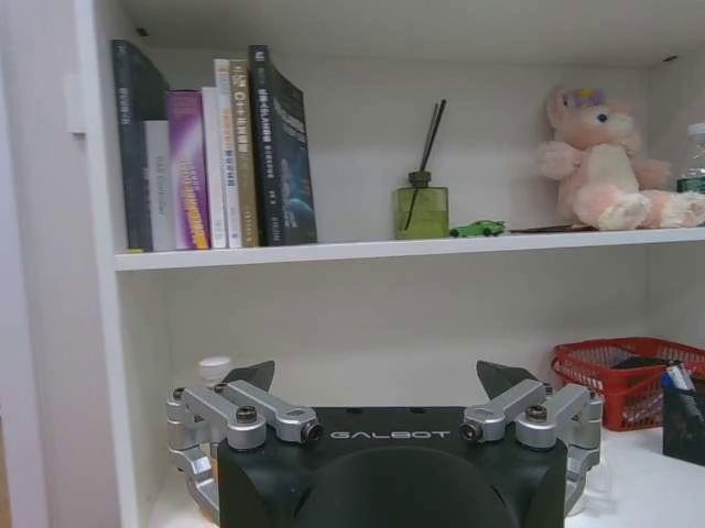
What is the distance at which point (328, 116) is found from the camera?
0.752 m

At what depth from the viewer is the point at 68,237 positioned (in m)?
0.693

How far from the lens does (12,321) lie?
678 mm

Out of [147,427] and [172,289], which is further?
[172,289]

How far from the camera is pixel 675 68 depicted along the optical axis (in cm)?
82.4

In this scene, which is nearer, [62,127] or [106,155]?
[106,155]

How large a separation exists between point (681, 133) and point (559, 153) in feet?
0.946

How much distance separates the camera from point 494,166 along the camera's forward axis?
82.5 cm

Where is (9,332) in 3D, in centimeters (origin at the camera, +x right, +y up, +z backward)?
(-54.6, -10.0, -67.8)

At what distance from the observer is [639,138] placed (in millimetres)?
791

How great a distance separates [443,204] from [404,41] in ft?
0.898

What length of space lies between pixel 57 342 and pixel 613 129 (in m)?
1.013

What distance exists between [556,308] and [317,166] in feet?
1.815

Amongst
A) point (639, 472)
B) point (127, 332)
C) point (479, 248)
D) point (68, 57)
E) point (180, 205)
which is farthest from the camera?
point (68, 57)

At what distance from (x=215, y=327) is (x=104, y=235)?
0.990 ft

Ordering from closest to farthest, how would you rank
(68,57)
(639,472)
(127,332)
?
1. (127,332)
2. (639,472)
3. (68,57)

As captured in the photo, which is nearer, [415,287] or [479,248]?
[479,248]

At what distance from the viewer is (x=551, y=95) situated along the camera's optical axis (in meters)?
0.832

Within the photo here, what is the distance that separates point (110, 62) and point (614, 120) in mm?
789

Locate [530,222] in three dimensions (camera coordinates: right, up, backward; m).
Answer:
(0.346, 0.092, -0.849)

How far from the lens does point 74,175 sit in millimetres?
687

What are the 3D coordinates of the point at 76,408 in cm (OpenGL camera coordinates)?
(-46.3, -23.2, -71.6)

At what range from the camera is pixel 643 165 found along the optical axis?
0.783m
